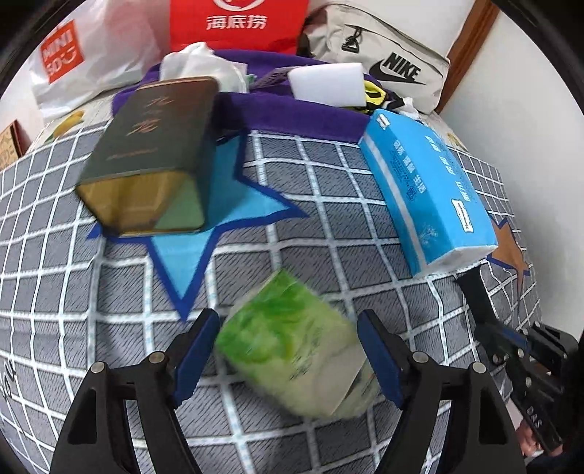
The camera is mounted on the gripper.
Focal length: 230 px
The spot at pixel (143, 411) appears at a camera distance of 0.043 m.
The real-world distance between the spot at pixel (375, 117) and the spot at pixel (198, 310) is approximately 0.224 m.
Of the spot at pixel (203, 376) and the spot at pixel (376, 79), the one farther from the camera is the spot at pixel (376, 79).
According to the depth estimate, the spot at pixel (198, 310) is 0.121 m from the camera.
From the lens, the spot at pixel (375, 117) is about 0.179 m away.
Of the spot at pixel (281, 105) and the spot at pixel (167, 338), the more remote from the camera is the spot at pixel (281, 105).
